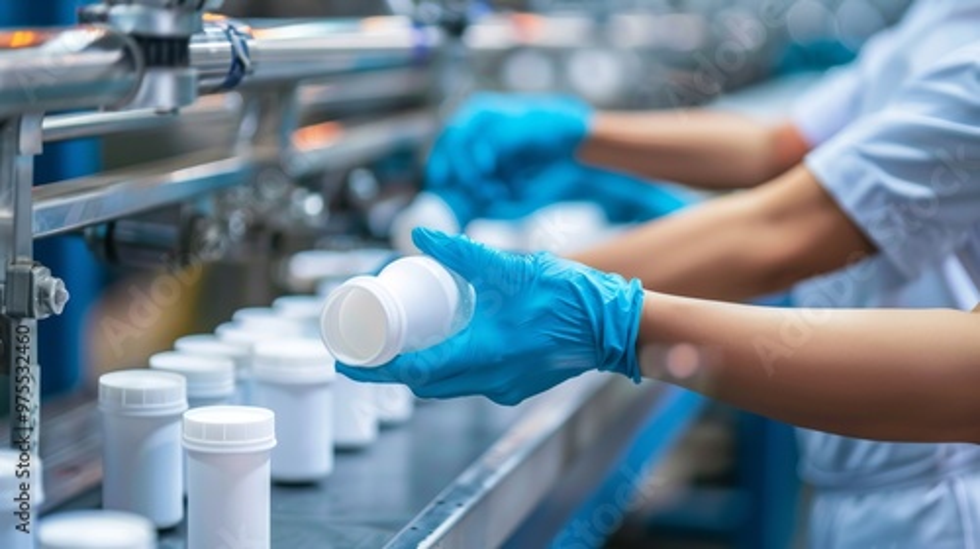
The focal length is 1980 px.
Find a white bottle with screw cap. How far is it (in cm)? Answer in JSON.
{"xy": [142, 444], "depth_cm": 121.4}
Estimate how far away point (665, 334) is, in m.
1.198
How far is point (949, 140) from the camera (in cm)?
140.0
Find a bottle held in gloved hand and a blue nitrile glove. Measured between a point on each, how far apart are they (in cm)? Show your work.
Bottle held in gloved hand: at (394, 312), depth ≈ 111.6 cm
Blue nitrile glove: at (522, 324), depth ≈ 118.0 cm
Offset in the image plane ≈ 7.3 cm
Depth offset = 118.0 − 111.6 = 6.4 cm
Distance = √(offset in the image plane² + depth offset²) = √(7.3² + 6.4²) = 9.7 cm
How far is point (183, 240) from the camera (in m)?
1.406
